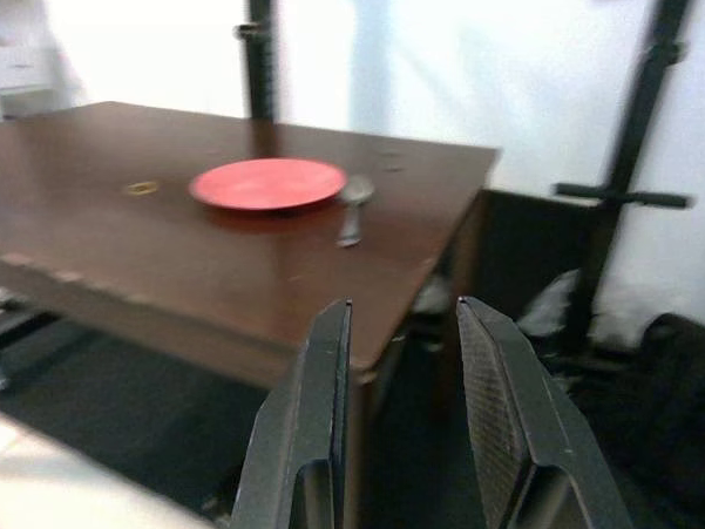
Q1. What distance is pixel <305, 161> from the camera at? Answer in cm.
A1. 74.2 cm.

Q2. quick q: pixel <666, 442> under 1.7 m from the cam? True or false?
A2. true

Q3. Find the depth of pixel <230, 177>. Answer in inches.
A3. About 26.9 in.

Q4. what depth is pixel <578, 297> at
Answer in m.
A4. 1.106 m or so.

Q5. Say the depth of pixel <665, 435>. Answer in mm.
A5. 943 mm or so.

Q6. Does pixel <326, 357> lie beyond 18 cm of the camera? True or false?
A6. false

